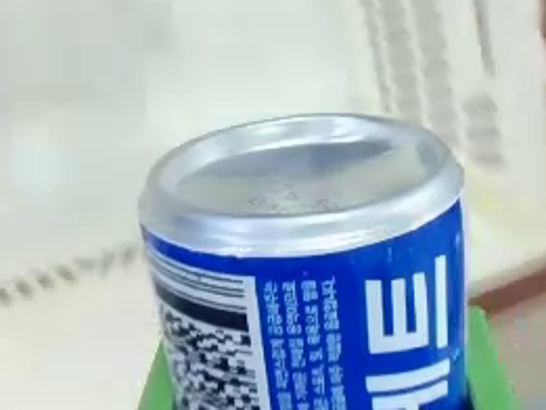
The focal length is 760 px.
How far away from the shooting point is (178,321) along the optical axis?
11.1cm

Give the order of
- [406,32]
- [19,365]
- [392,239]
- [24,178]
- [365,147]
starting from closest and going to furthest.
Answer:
[392,239] → [365,147] → [19,365] → [406,32] → [24,178]

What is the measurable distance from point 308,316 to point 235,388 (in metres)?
0.017

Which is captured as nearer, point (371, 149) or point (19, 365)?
point (371, 149)

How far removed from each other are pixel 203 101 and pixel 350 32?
0.092 metres

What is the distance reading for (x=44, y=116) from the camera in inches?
15.61

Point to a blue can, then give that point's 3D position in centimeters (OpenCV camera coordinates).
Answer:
[302, 316], at (0.4, 1.5, 10.0)

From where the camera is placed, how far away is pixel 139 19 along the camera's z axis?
396 millimetres

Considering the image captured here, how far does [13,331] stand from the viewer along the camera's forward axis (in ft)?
1.087

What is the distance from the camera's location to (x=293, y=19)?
0.421 metres

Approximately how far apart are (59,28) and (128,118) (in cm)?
6.3

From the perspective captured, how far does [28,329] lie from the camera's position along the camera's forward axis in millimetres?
332

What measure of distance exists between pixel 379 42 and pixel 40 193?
20.3 cm

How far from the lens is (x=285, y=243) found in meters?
0.098

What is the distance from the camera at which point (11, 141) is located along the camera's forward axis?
0.395 meters

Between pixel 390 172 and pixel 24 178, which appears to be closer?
pixel 390 172

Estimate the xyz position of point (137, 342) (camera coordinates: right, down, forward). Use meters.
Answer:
(-0.057, 0.058, 0.312)

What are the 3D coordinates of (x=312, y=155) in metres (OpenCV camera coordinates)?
(0.006, -0.008, 0.118)
